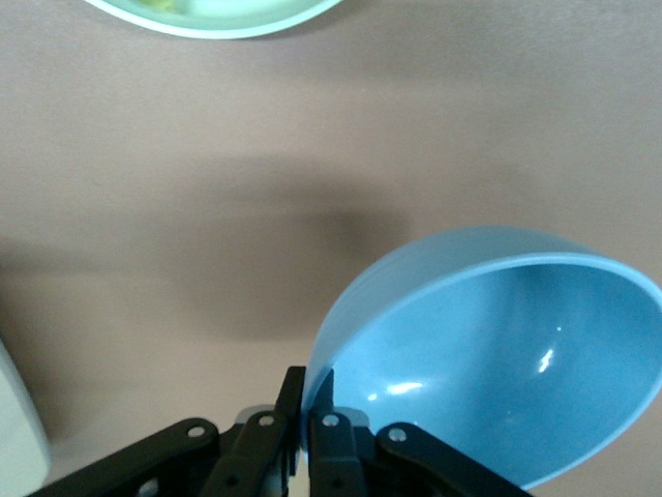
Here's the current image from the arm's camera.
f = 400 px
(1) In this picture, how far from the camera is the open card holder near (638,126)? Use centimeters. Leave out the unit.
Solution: Not in view
